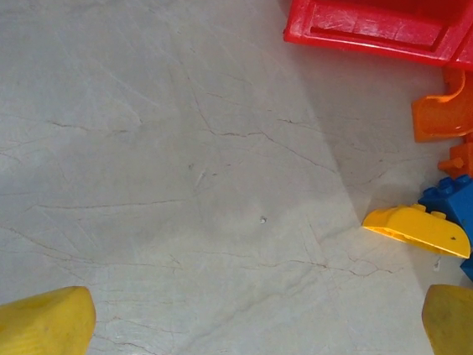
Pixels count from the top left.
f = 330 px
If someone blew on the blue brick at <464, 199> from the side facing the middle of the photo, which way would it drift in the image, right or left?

right

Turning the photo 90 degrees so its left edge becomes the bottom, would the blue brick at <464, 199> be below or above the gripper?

above

